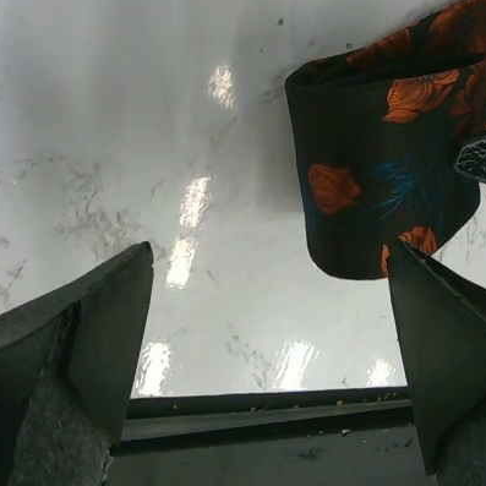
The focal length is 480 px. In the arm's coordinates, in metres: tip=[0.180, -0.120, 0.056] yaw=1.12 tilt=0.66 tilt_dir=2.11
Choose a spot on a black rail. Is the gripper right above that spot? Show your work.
Black rail: pixel (268, 419)
Spot straight below the gripper: (222, 201)
Offset right in the picture ≈ 0.022 m
Offset up in the picture ≈ -0.128 m
Picture right, in the arm's axes = (cos(yaw), sin(yaw)) = (cos(1.12), sin(1.12)) = (0.436, 0.900)
Picture up, in the arm's axes = (-sin(yaw), cos(yaw)) = (-0.900, 0.436)
Move = offset right × picture right + offset up × picture up = 0.022 × (0.436, 0.900) + (-0.128) × (-0.900, 0.436) = (0.125, -0.036) m
Target = tip + move = (0.180, -0.120) + (0.125, -0.036) = (0.305, -0.156) m
Distance to move = √(0.125² + (-0.036)²) = 0.130 m
Lined up (within 0.02 m)? 0.130 ≥ 0.02, so no
